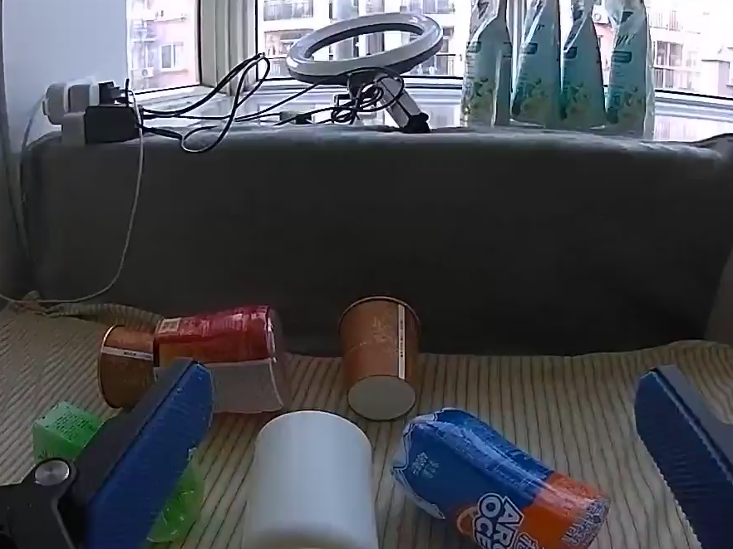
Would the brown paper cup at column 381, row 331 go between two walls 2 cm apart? No
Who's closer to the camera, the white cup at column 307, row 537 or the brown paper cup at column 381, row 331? The white cup
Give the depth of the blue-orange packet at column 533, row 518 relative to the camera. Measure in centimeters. Roughly 21 cm
